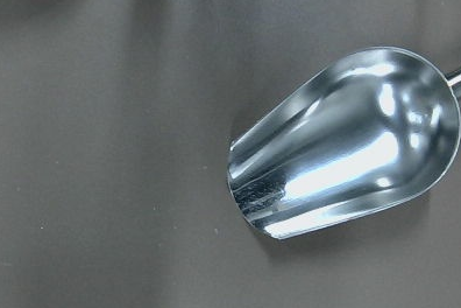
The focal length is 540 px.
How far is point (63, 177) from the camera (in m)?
0.36
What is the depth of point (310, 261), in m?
0.36
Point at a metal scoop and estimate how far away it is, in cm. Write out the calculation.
Pixel: (366, 135)
Edge pixels: (389, 48), (438, 179)
Span in pixels = √((438 - 389)² + (179 - 48)²) = 140 px
True span ≈ 8.6 cm
Depth = focal length · true span / span in pixels = 540 · 8.6 / 140 = 33.2 cm
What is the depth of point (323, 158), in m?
0.34
